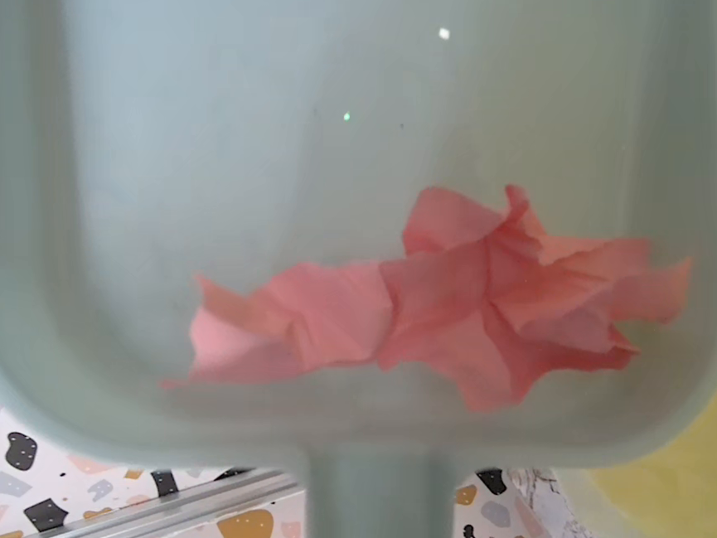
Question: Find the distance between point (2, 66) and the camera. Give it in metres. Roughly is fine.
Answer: ~0.09 m

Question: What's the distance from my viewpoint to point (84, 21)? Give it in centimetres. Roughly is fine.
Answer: ~10 cm

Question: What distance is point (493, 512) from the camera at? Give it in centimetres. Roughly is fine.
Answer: ~68 cm

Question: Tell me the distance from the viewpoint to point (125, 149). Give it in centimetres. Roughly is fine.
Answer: ~10 cm

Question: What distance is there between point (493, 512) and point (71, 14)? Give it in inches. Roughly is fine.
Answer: ~28 in

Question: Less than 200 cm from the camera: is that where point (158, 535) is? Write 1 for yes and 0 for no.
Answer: 1

